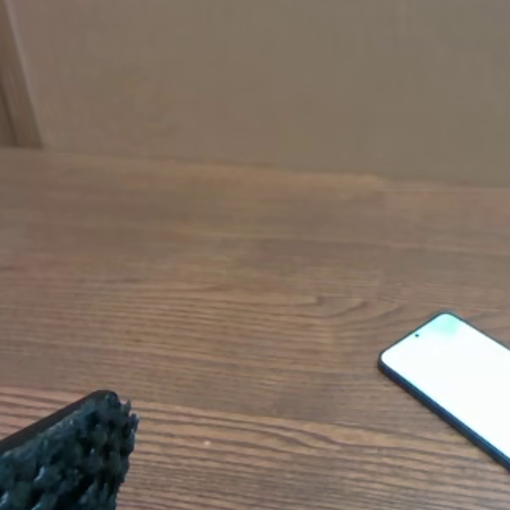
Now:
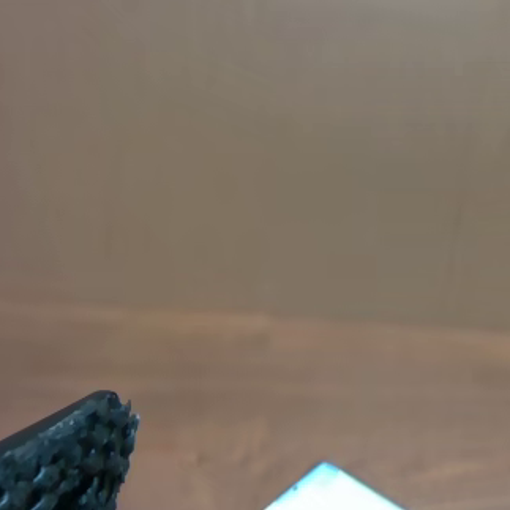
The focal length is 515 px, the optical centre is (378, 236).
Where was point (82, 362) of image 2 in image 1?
[205, 212]
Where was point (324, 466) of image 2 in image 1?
[445, 316]
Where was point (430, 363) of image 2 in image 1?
out of view
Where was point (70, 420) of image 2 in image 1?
on the gripper
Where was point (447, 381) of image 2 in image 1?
out of view
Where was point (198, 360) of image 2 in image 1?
[313, 214]
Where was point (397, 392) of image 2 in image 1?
out of view
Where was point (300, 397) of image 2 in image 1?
[417, 251]
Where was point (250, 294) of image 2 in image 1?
[362, 153]
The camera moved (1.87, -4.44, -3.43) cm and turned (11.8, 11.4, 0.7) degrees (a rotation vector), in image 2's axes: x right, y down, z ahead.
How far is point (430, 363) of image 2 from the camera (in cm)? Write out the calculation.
In image 1: out of view, so can't triangulate
Estimated depth ~ 58.1 cm
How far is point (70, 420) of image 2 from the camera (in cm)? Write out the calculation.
In image 1: it moves with the camera, so can't triangulate
Estimated depth ~ 8.0 cm
